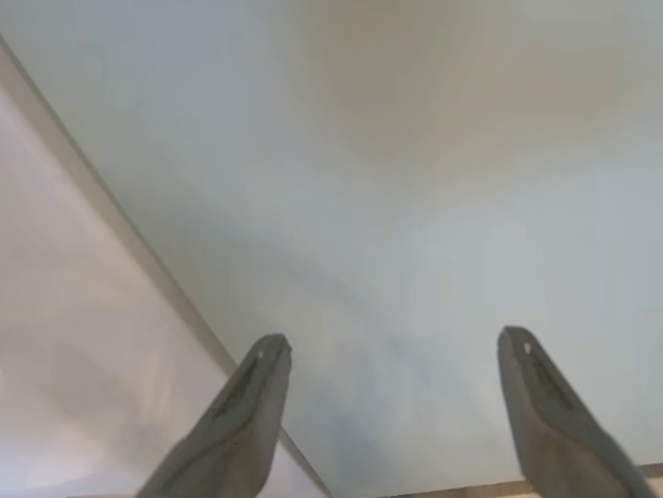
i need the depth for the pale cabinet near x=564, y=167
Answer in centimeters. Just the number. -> 19
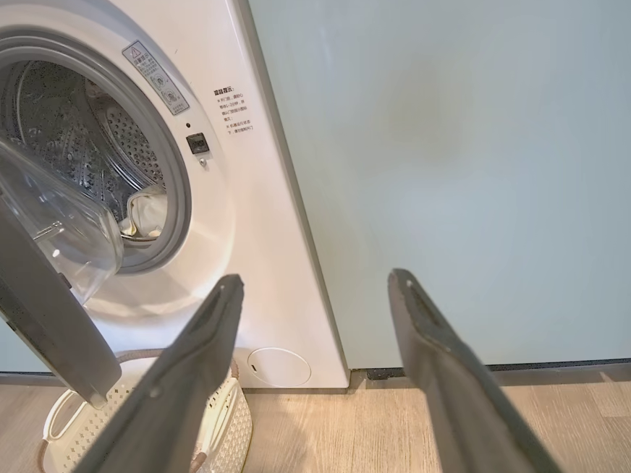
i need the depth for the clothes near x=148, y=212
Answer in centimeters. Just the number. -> 63
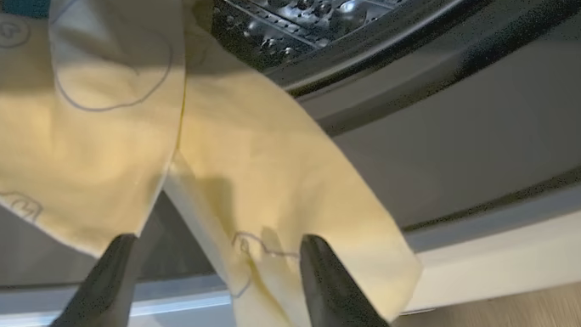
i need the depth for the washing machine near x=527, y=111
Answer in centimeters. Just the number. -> 15
